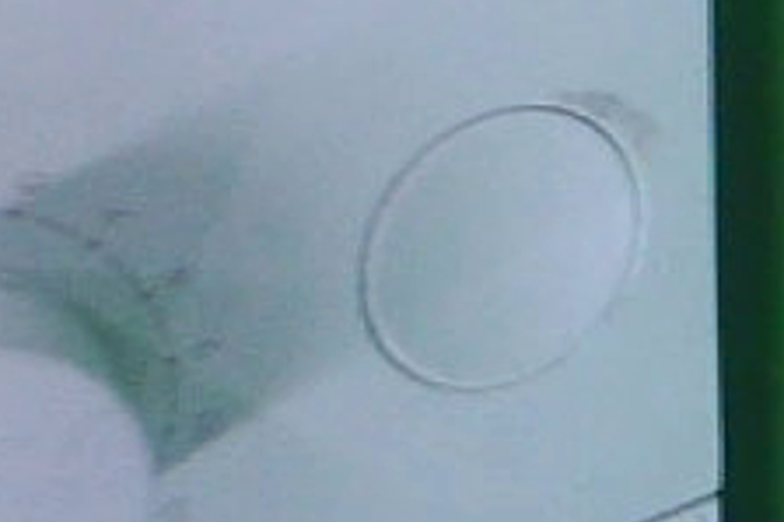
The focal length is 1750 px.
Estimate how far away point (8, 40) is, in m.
0.158
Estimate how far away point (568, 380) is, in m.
0.202
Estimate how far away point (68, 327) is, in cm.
16.2
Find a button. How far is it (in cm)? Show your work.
Location: (502, 246)
Edges: (404, 366), (594, 128)
Size in the image = √((594 - 404)² + (366 - 128)²) = 305 px
True size ≈ 3.3 cm
Depth = focal length × true size / size in the image = 1750 × 3.3 / 305 = 18.9 cm
